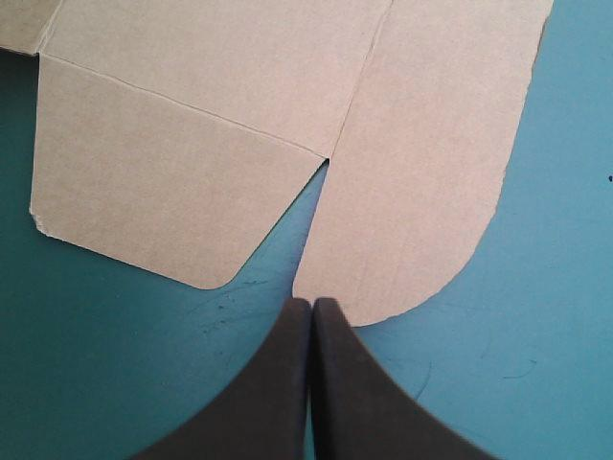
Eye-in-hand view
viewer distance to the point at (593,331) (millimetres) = 257
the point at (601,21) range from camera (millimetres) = 292
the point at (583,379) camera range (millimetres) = 253
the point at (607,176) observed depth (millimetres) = 274
